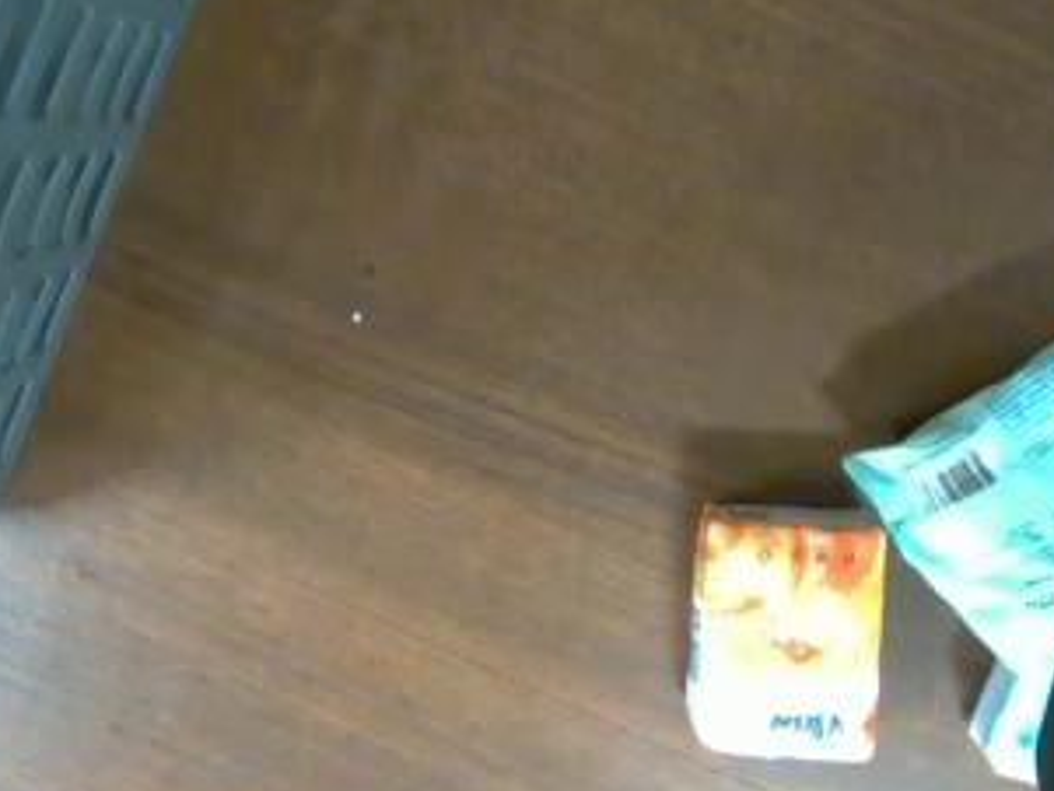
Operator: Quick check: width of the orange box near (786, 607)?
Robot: 2.2 in
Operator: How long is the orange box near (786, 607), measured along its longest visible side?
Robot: 3.1 in
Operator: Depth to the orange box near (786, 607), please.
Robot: 13.6 in
